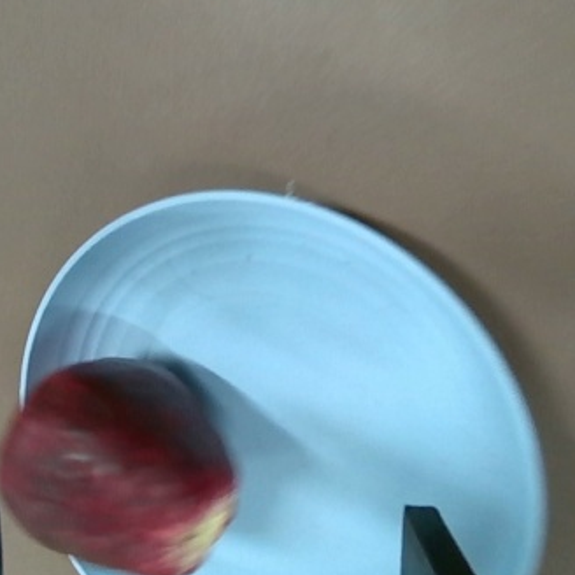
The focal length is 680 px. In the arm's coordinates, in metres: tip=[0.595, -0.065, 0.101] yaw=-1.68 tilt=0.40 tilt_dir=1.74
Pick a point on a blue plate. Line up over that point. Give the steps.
Blue plate: at (379, 439)
Where the gripper would land: (311, 412)
Offset right in the image ≈ 0.026 m
Offset up in the image ≈ -0.005 m
Image right, in the arm's axes = (cos(yaw), sin(yaw)) = (cos(-1.68), sin(-1.68)) = (-0.109, -0.994)
Image up, in the arm's axes = (-sin(yaw), cos(yaw)) = (0.994, -0.109)
Move = offset right * image right + offset up * image up = 0.026 * (-0.109, -0.994) + (-0.005) * (0.994, -0.109) = (-0.008, -0.025) m
Goal = tip + move = (0.595, -0.065) + (-0.008, -0.025) = (0.587, -0.090) m
Distance to move = sqrt((-0.008)^2 + (-0.025)^2) = 0.026 m
Lined up already (within 0.02 m)? 0.026 >= 0.02, so no
